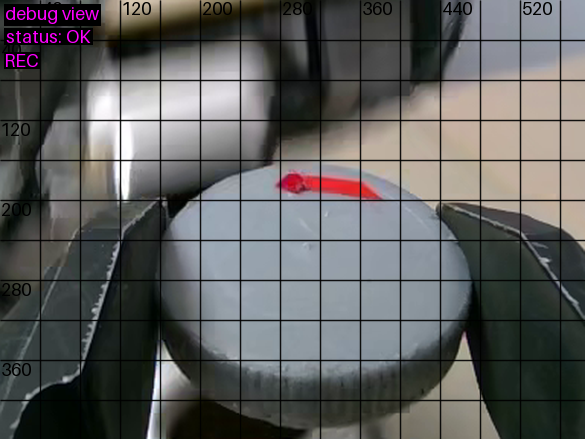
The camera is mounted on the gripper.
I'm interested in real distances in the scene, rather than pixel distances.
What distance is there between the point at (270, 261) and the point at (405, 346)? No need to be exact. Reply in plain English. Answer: The point at (270, 261) and the point at (405, 346) sit about 0.02 meters from each other.
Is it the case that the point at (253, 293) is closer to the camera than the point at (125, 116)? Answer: yes
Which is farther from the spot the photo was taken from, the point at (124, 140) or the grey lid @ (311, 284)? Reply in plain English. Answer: Comparing the grey lid @ (311, 284) and the point at (124, 140), the more distant object is the point at (124, 140).
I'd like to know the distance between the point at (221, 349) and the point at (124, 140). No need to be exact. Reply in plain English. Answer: The real-world distance between the point at (221, 349) and the point at (124, 140) is approximately 0.08 meters.
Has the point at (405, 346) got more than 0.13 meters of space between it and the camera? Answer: no
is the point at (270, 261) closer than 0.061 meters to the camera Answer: no
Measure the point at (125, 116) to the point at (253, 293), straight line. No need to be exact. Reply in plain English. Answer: Taking depth into account, the point at (125, 116) and the point at (253, 293) are 0.07 meters apart.
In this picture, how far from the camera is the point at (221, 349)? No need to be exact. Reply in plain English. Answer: Measured from the camera, the point at (221, 349) is 0.08 meters away.
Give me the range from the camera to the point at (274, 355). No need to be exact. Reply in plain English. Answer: The camera sees the point at (274, 355) at a depth of 0.08 meters.
